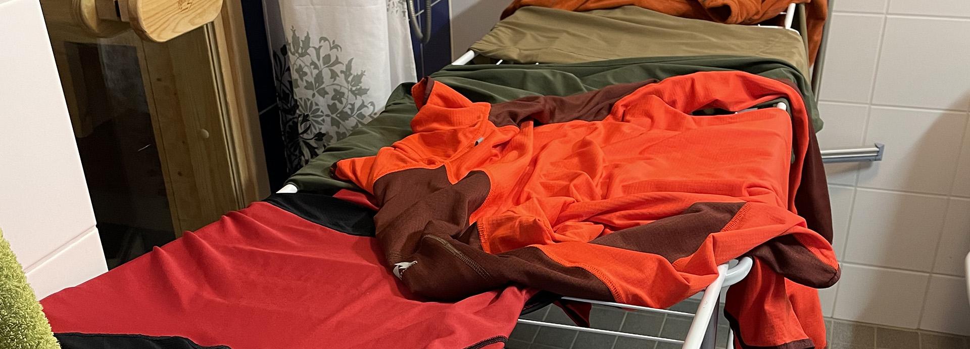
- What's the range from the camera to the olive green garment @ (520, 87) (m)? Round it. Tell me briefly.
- Maybe 1.3 m.
